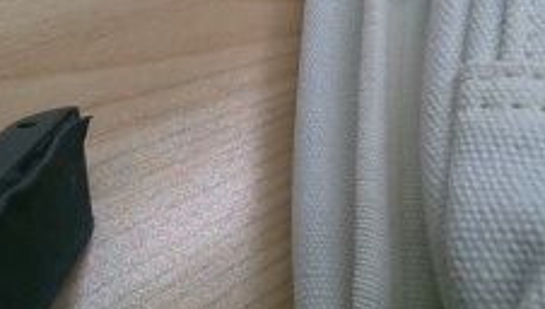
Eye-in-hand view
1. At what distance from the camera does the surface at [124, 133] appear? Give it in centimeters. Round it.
~11 centimeters
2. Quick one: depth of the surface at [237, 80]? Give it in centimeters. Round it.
~13 centimeters
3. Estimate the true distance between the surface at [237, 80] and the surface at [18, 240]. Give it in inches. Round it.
~3 inches
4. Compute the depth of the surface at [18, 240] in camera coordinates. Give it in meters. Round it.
~0.07 meters
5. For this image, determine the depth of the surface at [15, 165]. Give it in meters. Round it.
~0.07 meters
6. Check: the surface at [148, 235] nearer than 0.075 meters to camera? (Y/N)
N
